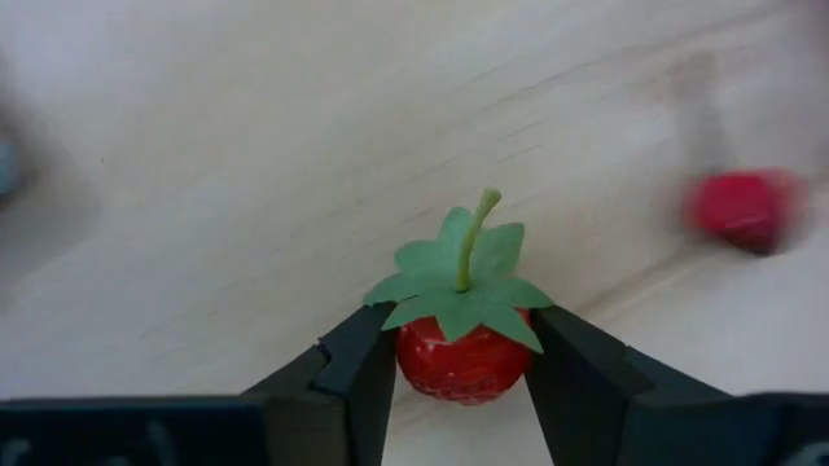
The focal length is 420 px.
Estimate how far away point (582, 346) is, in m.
0.075
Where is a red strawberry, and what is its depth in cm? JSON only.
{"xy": [744, 206], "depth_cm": 9.8}
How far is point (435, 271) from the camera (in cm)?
9.8
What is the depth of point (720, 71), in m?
0.106
